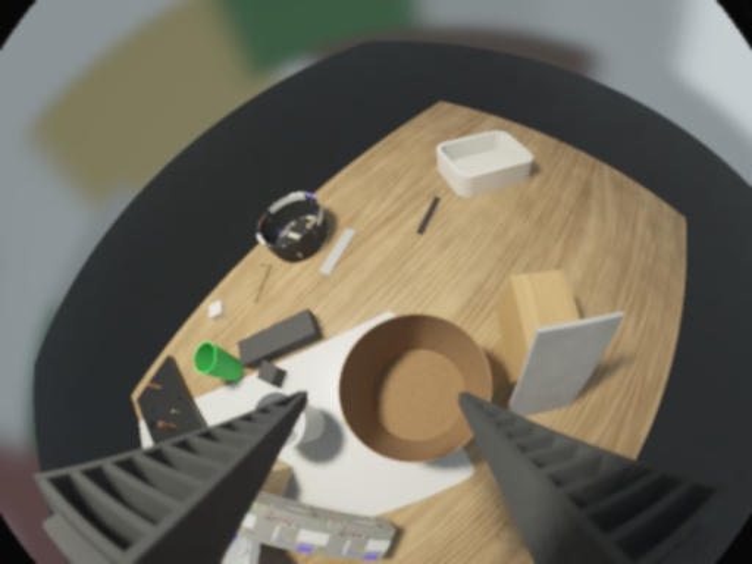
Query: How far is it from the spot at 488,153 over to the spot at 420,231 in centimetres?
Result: Approximately 25.4 cm
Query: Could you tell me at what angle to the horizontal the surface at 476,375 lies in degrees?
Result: Approximately 81 deg
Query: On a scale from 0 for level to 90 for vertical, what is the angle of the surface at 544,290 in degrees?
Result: Approximately 0 deg
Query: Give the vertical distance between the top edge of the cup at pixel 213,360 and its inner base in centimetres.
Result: Approximately 6.8 cm
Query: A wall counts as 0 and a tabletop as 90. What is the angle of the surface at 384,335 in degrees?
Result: Approximately 6 deg
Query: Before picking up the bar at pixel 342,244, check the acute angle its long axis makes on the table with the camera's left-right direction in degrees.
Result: Approximately 63 deg
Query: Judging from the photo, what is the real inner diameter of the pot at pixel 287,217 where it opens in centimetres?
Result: Approximately 11.0 cm
